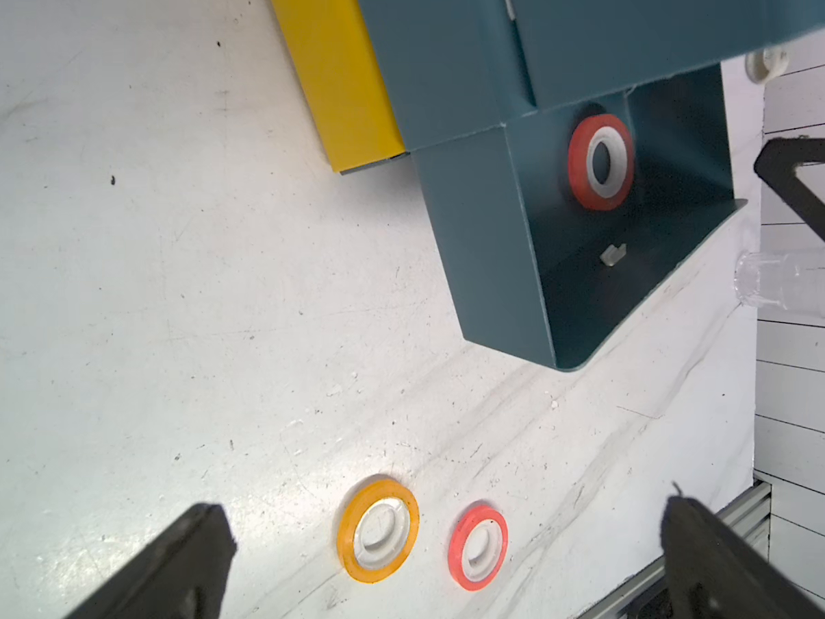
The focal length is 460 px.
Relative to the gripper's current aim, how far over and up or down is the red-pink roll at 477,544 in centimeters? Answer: right 4.0, down 25.6
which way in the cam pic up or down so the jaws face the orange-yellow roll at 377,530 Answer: down
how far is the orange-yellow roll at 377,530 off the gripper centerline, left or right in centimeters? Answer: left 3.1
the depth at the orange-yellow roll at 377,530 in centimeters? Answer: 29.6
